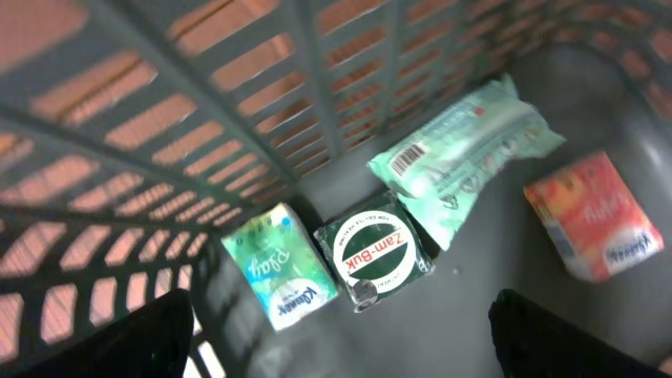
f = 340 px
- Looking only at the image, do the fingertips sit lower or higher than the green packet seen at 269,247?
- lower
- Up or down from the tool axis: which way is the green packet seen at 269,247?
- down
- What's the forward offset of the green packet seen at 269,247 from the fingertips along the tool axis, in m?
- ~0.120 meters
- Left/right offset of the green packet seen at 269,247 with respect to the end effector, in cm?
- left: 4.6 centimeters
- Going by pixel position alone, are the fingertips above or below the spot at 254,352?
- above
